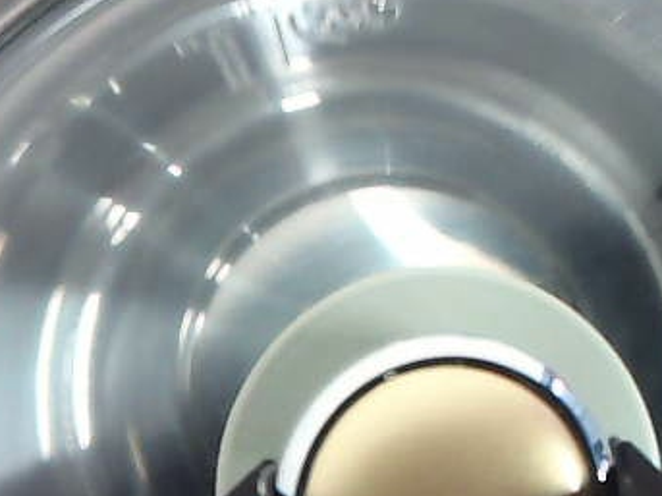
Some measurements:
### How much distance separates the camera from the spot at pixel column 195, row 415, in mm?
around 291 millimeters

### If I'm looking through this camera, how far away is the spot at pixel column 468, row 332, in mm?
around 138 millimeters

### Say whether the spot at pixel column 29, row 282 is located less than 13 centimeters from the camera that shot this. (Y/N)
N

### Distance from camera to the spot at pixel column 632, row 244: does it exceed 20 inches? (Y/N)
N

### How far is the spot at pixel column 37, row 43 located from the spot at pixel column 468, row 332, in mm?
around 119 millimeters

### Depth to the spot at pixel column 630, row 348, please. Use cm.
around 27.9 centimeters

